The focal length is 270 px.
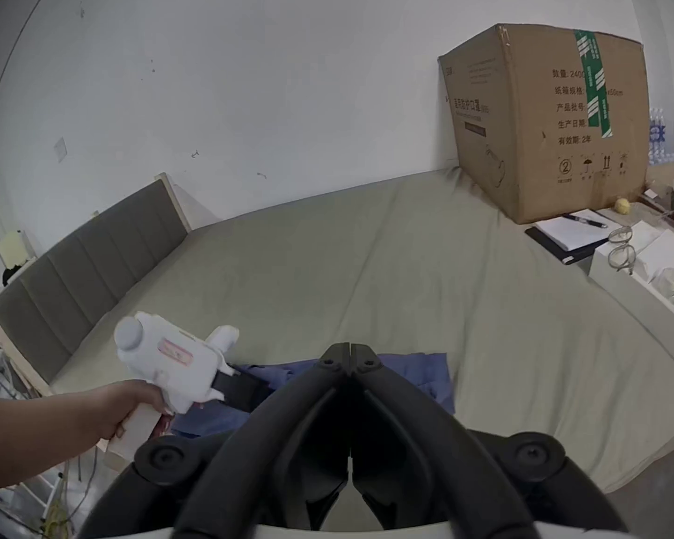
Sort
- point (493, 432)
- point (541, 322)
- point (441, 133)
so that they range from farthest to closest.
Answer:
1. point (441, 133)
2. point (541, 322)
3. point (493, 432)

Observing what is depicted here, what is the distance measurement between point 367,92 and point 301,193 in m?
0.561

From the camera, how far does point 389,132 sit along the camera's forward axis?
3.342ft

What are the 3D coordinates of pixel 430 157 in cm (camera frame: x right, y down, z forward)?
(41.5, -48.9, 106.0)

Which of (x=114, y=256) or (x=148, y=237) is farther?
(x=148, y=237)

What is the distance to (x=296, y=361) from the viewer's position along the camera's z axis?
44.1 centimetres

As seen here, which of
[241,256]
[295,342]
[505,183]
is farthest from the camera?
[241,256]

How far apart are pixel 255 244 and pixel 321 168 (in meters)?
0.490

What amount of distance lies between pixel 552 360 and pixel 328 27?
49.84 inches

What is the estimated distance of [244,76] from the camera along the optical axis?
922mm

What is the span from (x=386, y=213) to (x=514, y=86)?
0.531 m

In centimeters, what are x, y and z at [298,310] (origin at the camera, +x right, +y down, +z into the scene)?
(-8.2, 8.8, 55.8)

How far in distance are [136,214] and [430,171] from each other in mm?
1400

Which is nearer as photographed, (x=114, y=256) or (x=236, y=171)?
(x=114, y=256)

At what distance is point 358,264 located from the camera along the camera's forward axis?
63.6 cm

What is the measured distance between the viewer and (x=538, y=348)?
31.1 centimetres

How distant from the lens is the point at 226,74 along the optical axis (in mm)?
916

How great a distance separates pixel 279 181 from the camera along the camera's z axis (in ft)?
3.961

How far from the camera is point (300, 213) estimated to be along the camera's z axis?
1067mm

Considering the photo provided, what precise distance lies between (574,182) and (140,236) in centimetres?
165.8

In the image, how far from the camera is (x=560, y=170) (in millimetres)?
462

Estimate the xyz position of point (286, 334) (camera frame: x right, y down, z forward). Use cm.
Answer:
(-9.9, 12.8, 50.5)

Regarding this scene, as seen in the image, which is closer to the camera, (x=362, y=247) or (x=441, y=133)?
(x=362, y=247)
